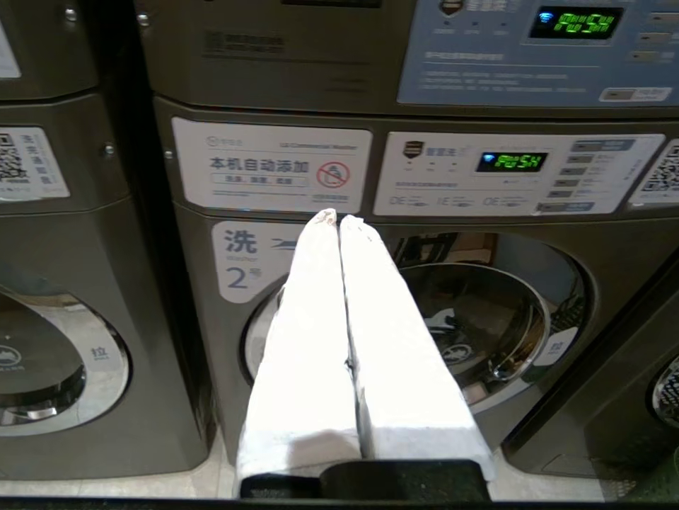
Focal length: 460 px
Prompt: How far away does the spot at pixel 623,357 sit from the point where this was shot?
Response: 33.4 in.

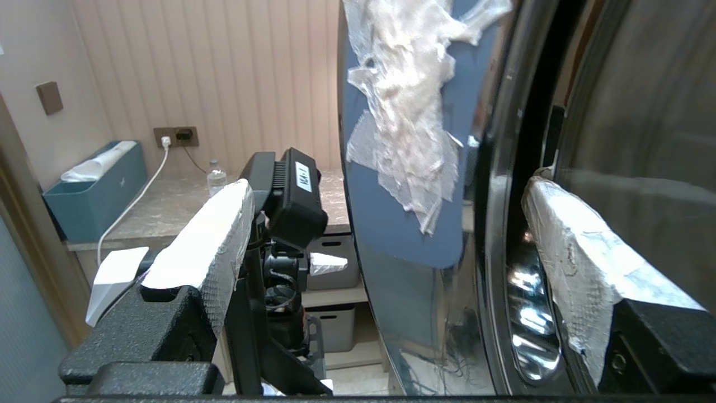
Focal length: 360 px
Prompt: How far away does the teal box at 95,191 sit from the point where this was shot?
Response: 47.7 in.

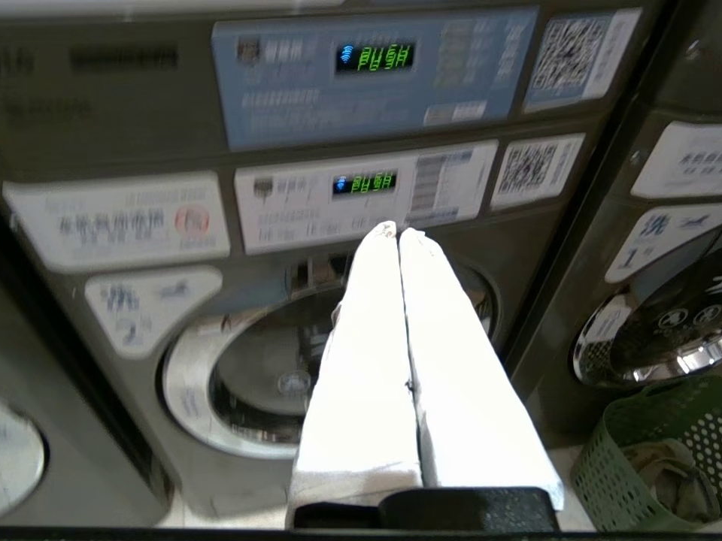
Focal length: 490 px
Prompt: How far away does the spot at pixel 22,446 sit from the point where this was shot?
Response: 28.8 in.

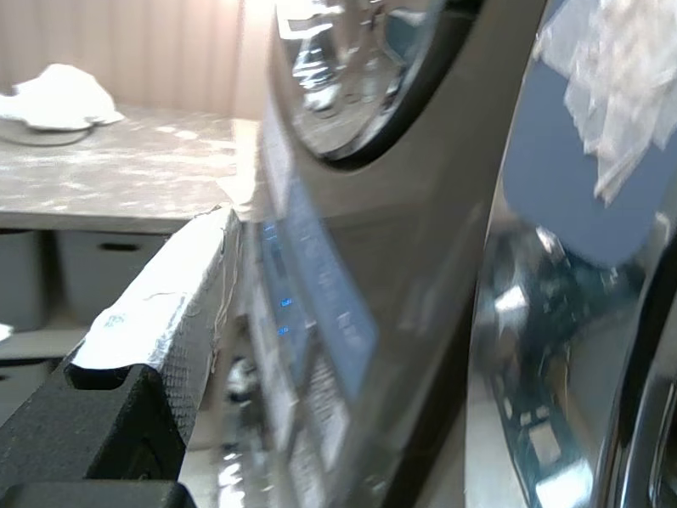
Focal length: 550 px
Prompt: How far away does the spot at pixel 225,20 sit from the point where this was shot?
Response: 55.6 in.

